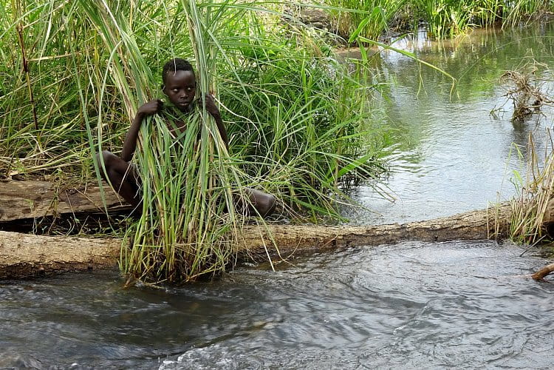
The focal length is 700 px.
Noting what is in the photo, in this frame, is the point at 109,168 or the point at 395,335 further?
the point at 109,168

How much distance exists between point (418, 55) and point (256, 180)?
5978 mm

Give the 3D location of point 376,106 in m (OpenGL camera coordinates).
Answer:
(0.96, 0.75, -6.70)

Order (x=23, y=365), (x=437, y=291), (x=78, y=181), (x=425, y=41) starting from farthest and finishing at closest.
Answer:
(x=425, y=41) > (x=78, y=181) > (x=437, y=291) > (x=23, y=365)

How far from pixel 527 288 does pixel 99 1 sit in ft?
7.88

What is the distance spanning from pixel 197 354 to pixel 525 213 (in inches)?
77.3

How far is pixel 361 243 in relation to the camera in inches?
147

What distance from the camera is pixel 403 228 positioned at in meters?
3.75

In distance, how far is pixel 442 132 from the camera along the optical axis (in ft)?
19.4

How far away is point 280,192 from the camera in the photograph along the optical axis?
393cm

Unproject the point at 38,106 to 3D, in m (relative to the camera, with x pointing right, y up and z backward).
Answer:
(-1.47, 0.48, -4.29)

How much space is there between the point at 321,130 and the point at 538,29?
21.6 ft

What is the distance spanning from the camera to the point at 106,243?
352 cm

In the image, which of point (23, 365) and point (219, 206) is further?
point (219, 206)

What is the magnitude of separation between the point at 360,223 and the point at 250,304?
1.21m

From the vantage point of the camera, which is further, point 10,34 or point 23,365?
point 10,34

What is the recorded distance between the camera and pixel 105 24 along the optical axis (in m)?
3.28

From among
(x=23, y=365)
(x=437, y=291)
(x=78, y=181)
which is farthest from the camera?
(x=78, y=181)

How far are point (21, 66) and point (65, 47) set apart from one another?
0.28m

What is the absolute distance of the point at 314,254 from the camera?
12.2 feet

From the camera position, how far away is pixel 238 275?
352 cm

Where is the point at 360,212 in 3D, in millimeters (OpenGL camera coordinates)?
(532, -171, -4414)

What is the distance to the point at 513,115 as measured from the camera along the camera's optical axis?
20.1 ft
